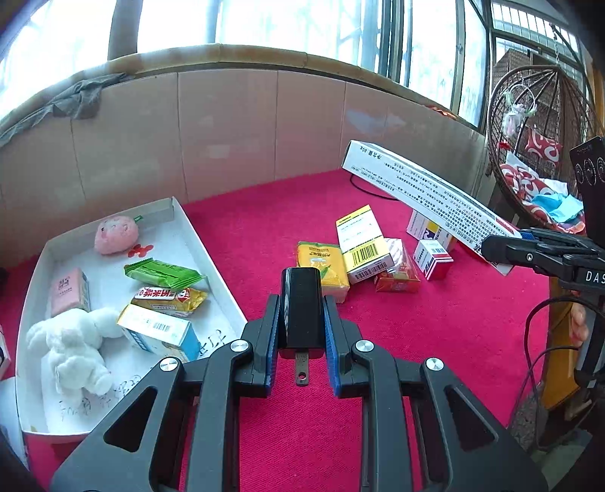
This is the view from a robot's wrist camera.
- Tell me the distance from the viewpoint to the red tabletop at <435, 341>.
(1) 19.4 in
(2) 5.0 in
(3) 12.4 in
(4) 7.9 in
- (4)
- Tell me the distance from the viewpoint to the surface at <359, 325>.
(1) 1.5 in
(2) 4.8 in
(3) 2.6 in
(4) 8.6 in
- (4)
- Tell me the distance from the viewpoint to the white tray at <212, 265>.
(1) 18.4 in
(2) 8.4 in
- (2)
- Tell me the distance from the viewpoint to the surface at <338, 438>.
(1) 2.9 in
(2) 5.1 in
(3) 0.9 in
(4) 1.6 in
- (2)
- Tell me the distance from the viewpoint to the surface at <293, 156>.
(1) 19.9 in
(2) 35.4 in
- (1)
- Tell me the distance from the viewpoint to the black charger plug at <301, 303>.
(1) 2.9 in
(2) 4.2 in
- (2)
